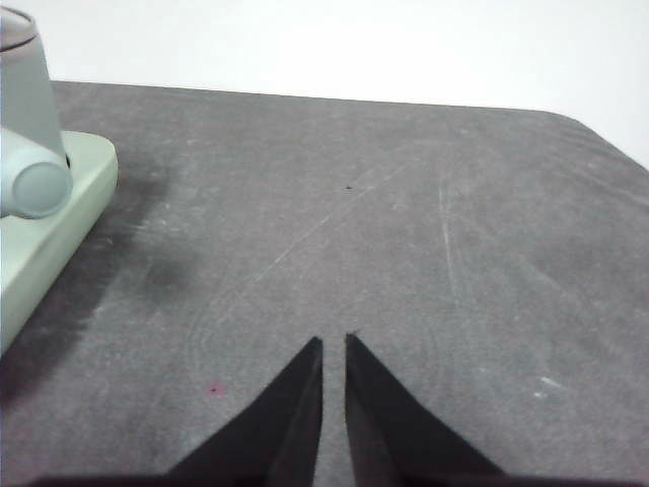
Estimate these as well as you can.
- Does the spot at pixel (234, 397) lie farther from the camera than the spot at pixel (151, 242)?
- No.
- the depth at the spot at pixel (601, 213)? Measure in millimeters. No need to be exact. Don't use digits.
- Four hundred fifty-five millimetres.
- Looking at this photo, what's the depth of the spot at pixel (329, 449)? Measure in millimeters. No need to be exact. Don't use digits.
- Two hundred twenty-three millimetres.
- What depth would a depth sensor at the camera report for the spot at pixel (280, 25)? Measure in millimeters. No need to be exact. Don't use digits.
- Six hundred thirty-six millimetres.
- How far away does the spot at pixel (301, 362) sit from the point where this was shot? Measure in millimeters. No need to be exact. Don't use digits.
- One hundred four millimetres.
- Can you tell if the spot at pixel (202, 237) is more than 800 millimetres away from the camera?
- No.
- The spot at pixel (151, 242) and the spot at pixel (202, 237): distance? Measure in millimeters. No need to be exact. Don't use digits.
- Thirty-seven millimetres.
